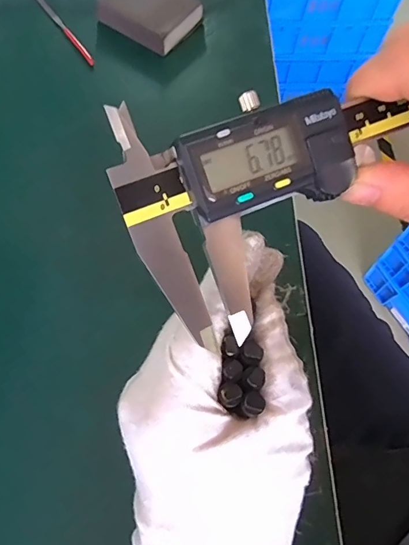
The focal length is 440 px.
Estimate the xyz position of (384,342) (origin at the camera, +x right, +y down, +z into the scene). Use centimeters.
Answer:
(21.3, 8.2, 53.5)

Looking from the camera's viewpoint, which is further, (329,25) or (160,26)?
(329,25)

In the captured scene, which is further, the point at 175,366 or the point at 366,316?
the point at 366,316

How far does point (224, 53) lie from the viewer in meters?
0.461

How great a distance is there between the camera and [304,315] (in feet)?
1.134

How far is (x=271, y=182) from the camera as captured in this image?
144 mm

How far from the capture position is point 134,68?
44.5cm

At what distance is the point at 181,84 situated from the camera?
0.432 m

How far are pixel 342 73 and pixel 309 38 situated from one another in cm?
15.1

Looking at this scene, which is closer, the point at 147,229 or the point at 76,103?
the point at 147,229

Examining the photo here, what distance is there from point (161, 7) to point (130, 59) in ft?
0.200

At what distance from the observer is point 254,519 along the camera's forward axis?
15.7 centimetres

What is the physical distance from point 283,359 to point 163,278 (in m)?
0.056

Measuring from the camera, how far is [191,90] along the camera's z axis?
426mm

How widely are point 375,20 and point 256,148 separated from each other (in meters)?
1.215

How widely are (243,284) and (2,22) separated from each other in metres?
0.521

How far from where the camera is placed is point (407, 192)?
158 millimetres

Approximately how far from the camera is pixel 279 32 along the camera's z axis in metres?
1.146

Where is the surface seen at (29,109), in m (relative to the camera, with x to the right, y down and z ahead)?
(-0.224, -0.208, 0.544)

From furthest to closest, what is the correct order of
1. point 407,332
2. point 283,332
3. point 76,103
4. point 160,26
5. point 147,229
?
point 407,332 > point 76,103 > point 160,26 > point 283,332 > point 147,229

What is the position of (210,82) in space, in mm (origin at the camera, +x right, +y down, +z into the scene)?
(6, -189, 432)

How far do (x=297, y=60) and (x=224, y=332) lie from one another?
124.9cm

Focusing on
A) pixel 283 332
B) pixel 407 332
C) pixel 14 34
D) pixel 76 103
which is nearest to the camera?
pixel 283 332
